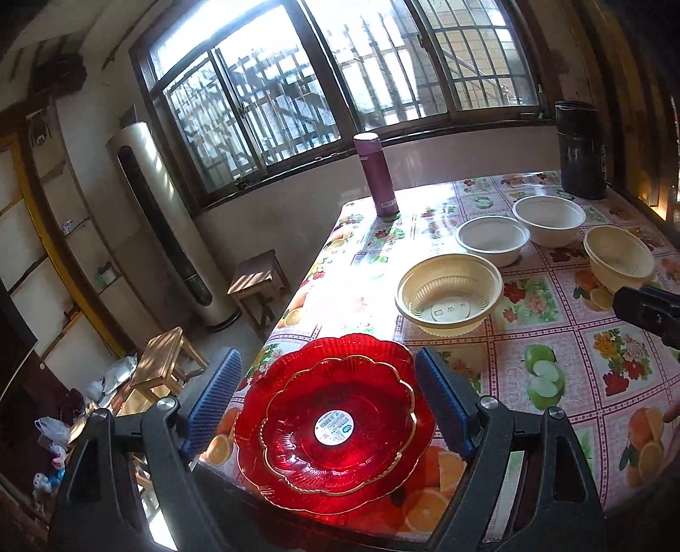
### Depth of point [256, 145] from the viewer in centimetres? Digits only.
154

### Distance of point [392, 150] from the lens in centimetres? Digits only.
123

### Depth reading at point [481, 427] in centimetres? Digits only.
6

